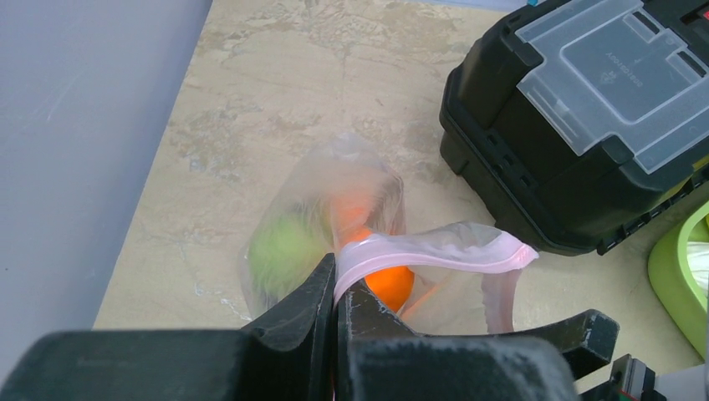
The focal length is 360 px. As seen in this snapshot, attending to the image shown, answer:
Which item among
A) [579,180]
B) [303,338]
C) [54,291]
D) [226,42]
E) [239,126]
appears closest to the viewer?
[303,338]

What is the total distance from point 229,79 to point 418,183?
30.4cm

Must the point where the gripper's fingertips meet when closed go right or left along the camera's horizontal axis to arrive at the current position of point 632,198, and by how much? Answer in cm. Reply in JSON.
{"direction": "right", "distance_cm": 19.4}

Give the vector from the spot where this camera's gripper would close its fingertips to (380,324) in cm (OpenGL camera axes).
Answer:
(1.2, -0.3, 6.9)

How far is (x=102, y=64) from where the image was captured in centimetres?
39.6

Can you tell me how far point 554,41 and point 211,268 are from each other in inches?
16.15

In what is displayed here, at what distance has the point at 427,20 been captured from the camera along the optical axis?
541 millimetres

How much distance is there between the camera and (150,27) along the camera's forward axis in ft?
1.509

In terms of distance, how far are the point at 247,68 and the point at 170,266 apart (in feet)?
0.955

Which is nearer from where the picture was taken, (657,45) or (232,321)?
(657,45)

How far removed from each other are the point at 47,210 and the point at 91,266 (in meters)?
0.093

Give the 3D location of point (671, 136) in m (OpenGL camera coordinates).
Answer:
(0.215, 0.045, -0.245)

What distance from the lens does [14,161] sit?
0.320 m

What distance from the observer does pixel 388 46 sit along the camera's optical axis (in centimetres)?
52.6

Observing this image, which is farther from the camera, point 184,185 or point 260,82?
point 260,82

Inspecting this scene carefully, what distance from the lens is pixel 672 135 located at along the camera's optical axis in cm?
24.5

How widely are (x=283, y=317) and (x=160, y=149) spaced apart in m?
0.474

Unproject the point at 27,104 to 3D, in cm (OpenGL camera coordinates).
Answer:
(-30.1, 8.9, -32.3)

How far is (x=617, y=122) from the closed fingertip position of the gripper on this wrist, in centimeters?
22.7

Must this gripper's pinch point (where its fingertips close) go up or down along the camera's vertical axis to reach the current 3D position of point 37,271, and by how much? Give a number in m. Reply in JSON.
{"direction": "down", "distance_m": 0.045}

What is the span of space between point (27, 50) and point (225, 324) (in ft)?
1.050

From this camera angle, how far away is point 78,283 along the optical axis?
409 mm

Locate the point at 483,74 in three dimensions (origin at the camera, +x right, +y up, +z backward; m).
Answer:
(0.104, 0.107, -0.301)

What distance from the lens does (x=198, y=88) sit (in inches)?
19.89

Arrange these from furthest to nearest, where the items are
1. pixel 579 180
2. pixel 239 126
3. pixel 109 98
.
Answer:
pixel 239 126 > pixel 109 98 > pixel 579 180

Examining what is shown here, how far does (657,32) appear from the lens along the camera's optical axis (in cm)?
27.5

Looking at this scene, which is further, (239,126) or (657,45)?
(239,126)
